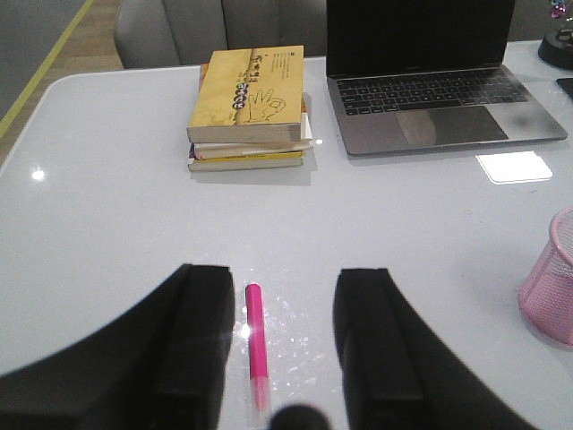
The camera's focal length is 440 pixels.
Depth reading at pixel (230, 173)?
(A) 103.8 cm (B) 18.5 cm (C) 58.4 cm (D) 32.9 cm
Answer: C
Depth to pixel (339, 200), please.
(A) 54.1 cm (B) 38.4 cm
Answer: A
Can you tell how much farther the camera is from pixel (172, 138) than from pixel (313, 356)?
(A) 45.2 cm (B) 13.5 cm (C) 82.8 cm (D) 24.7 cm
Answer: D
Okay, how far behind pixel (394, 379) does pixel (454, 277) sit?
(A) 60.6 cm (B) 14.8 cm (C) 23.7 cm (D) 37.9 cm
Answer: D
Please tell me the depth of pixel (408, 283) as seen from the camera.
(A) 23.6 cm (B) 45.0 cm
Answer: B
Say how far pixel (230, 173) is from pixel (172, 138).
(A) 12.3 cm (B) 5.7 cm (C) 58.2 cm (D) 26.8 cm
Answer: A
